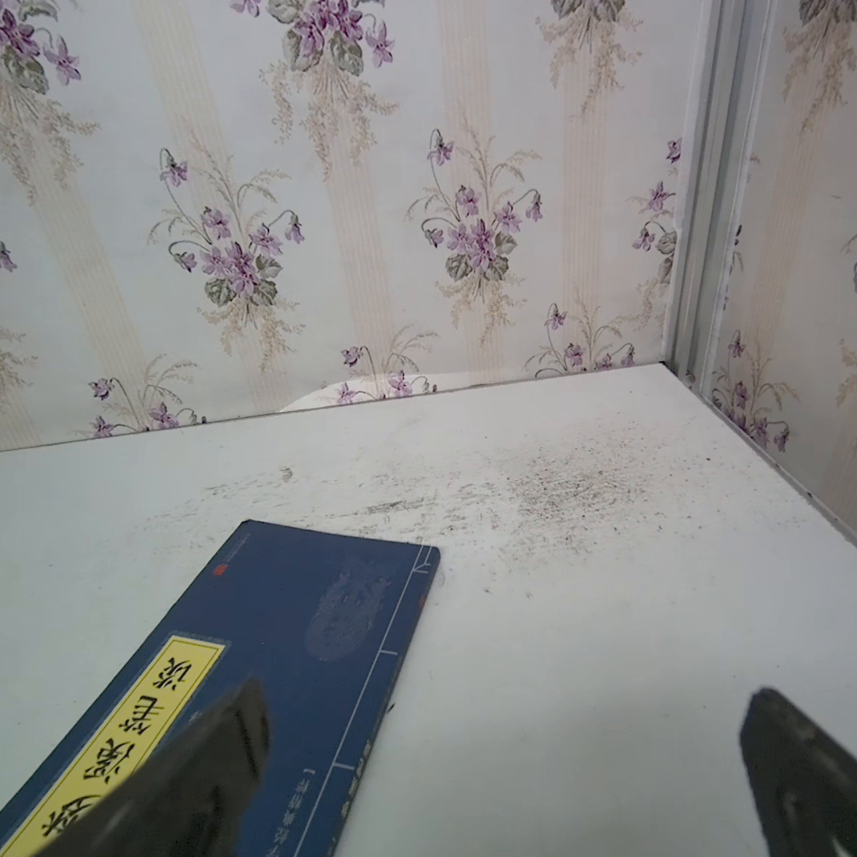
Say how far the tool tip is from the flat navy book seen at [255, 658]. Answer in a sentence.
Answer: The Euclidean distance from the gripper fingertips to the flat navy book seen at [255, 658] is 19.4 cm.
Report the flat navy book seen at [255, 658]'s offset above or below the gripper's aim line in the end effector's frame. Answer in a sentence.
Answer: The up/down move of the end effector in its own frame that lines it up with the flat navy book seen at [255, 658] is 11.2 cm down.
